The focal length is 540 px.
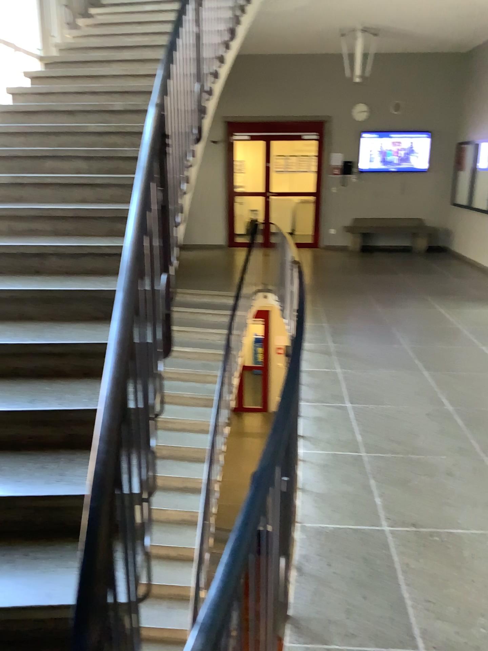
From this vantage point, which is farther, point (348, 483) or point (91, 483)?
point (348, 483)

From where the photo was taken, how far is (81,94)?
13.6 ft

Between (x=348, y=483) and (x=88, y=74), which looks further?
(x=88, y=74)

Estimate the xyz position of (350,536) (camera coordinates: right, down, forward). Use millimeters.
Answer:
(485, 981, 2430)

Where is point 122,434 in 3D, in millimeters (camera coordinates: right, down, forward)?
(-304, 293, 1359)

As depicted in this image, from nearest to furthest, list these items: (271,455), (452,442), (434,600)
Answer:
(271,455) < (434,600) < (452,442)

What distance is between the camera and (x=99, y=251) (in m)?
2.73

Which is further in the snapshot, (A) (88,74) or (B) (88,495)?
(A) (88,74)

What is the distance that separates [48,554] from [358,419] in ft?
7.59

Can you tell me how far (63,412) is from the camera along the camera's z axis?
2.04 meters

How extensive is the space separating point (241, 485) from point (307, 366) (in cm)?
332

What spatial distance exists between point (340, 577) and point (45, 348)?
1544 mm

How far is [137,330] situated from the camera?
1.54 m

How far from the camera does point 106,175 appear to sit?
343cm

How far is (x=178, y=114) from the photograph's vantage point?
9.39 ft

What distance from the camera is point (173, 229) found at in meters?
2.85

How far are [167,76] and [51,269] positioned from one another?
1.17 m

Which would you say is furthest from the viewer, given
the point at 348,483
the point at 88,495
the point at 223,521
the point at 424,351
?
the point at 424,351

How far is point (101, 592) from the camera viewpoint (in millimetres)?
988

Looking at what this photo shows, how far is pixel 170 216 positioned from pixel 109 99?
1.80 m

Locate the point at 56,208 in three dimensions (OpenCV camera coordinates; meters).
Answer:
(-1.07, -0.63, 3.08)

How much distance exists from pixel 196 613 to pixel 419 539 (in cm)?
152

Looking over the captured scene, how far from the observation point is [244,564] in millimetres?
1252
